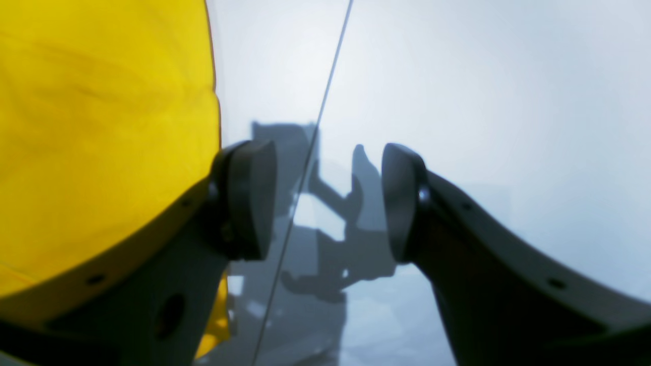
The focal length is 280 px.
What's the depth of the T-shirt at column 102, row 127 in this frame?
(A) 0.294 metres (B) 0.593 metres (C) 1.198 metres (D) 0.145 metres

D

What's the depth of the spot at column 472, row 290 in this frame?
(A) 0.111 metres (B) 0.065 metres

B

What's the depth of the spot at column 223, row 78 in this frame?
(A) 0.067 metres (B) 0.142 metres

B

What's the depth of the spot at column 194, row 309 in this frame?
(A) 0.118 metres (B) 0.075 metres

B

